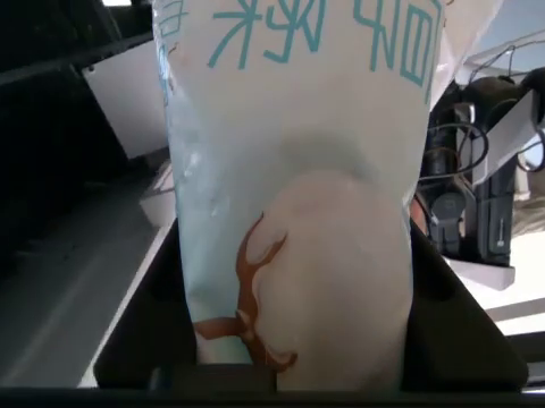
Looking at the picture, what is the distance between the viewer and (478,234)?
0.604 meters

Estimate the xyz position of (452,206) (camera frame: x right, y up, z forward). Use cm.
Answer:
(27.7, -0.5, 57.9)

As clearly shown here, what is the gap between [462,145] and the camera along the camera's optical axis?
53.6cm

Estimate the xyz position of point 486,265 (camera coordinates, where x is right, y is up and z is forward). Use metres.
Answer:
(0.352, -0.102, 0.619)

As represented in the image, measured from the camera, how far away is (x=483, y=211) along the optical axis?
0.585 m

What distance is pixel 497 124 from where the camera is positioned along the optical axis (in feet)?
1.645

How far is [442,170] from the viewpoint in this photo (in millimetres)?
552

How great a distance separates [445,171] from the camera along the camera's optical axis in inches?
21.70

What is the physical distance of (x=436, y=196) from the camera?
22.67 inches

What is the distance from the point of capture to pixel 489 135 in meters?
0.509

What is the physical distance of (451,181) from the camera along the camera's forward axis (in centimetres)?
56.3
